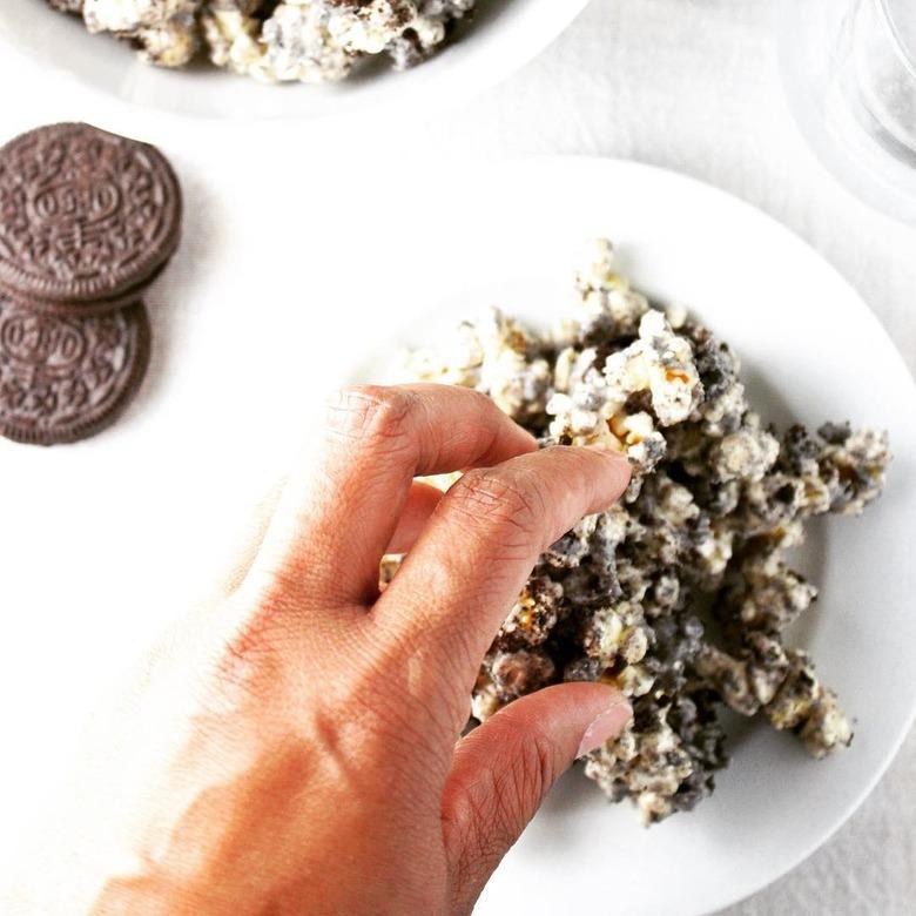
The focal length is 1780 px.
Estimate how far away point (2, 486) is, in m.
0.45
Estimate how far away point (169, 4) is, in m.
0.38
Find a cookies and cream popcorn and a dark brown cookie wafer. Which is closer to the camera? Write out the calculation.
Cookies and cream popcorn: at (665, 537), depth ≈ 38.5 cm
Dark brown cookie wafer: at (91, 305), depth ≈ 43.4 cm
Comparison: 38.5 < 43.4
Closer: cookies and cream popcorn
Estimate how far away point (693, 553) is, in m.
0.39
